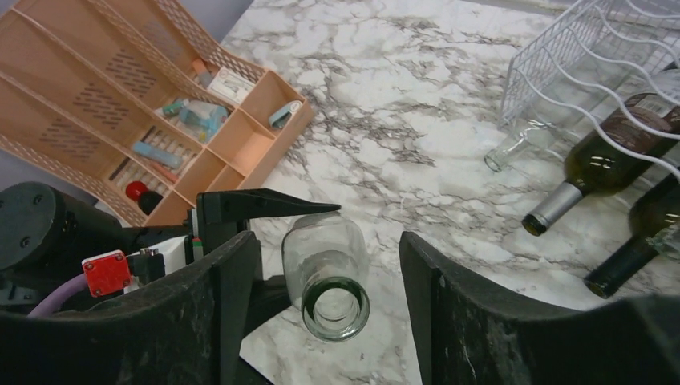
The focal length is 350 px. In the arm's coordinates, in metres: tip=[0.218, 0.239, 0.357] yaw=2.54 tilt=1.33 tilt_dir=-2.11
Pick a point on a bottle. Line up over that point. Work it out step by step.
Bottle: pixel (655, 212)
Going straight down, the gripper lands at: (405, 319)
Offset right in the image: about 0.280 m
Offset up in the image: about 0.094 m
Image right, in the arm's axes = (cos(yaw), sin(yaw)) = (cos(2.54), sin(2.54)) = (-0.824, 0.566)
Image up, in the arm's axes = (-sin(yaw), cos(yaw)) = (-0.566, -0.824)
Move = offset right * image right + offset up * image up = 0.280 * (-0.824, 0.566) + 0.094 * (-0.566, -0.824) = (-0.284, 0.081) m
Goal = tip + move = (0.218, 0.239) + (-0.284, 0.081) = (-0.066, 0.320) m
Length of the move = sqrt((-0.284)^2 + 0.081^2) = 0.295 m
Lined up before the move (within 0.02 m)? 0.295 >= 0.02, so no
